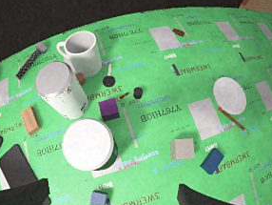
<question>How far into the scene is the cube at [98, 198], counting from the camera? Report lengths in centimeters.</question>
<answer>25.9 cm.</answer>
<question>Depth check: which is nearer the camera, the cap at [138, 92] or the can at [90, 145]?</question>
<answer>The can.</answer>
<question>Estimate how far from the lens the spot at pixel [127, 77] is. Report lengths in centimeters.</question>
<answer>38.1 cm.</answer>
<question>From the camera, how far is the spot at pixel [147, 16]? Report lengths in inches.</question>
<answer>18.3 in.</answer>
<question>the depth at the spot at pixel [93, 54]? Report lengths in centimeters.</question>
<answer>32.5 cm.</answer>
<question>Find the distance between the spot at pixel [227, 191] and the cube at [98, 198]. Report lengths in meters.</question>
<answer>0.271 m.</answer>
